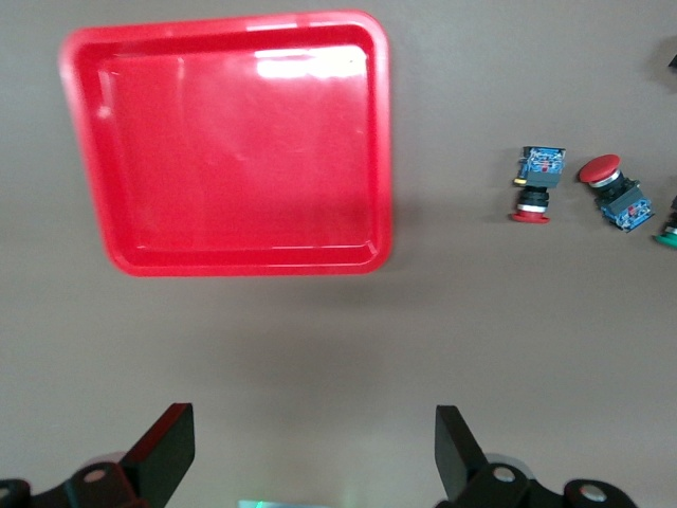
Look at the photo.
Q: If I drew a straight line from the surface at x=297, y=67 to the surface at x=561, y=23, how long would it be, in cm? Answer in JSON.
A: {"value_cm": 26.0}
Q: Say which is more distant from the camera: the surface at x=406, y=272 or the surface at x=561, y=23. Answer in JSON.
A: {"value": "surface at x=406, y=272"}
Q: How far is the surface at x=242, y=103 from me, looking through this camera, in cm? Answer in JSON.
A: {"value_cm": 43.9}
